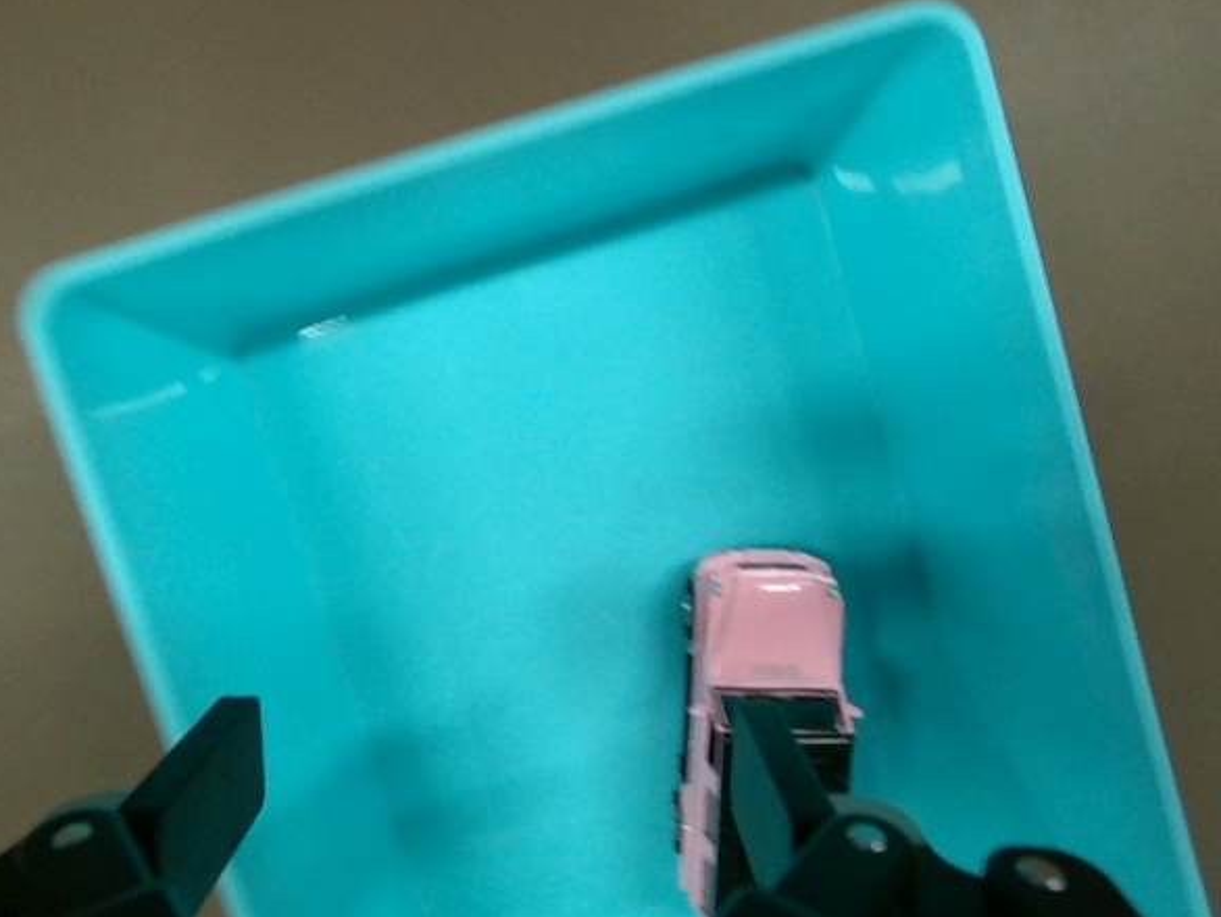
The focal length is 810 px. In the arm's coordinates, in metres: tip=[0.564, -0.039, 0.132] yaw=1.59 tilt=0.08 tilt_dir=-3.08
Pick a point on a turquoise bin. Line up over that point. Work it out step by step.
Turquoise bin: pixel (413, 424)
Where the gripper would land: (528, 575)
Error right in the picture ≈ -0.040 m
Error up in the picture ≈ 0.057 m
Picture right, in the arm's axes = (cos(yaw), sin(yaw)) = (cos(1.59), sin(1.59)) = (-0.019, 1.000)
Picture up, in the arm's axes = (-sin(yaw), cos(yaw)) = (-1.000, -0.019)
Move = error right × picture right + error up × picture up = -0.040 × (-0.019, 1.000) + 0.057 × (-1.000, -0.019) = (-0.056, -0.041) m
Target = tip + move = (0.564, -0.039) + (-0.056, -0.041) = (0.508, -0.080) m
Length of the move = √((-0.056)² + (-0.041)²) = 0.069 m
Lined up before moving (within 0.02 m)? 0.069 ≥ 0.02, so no
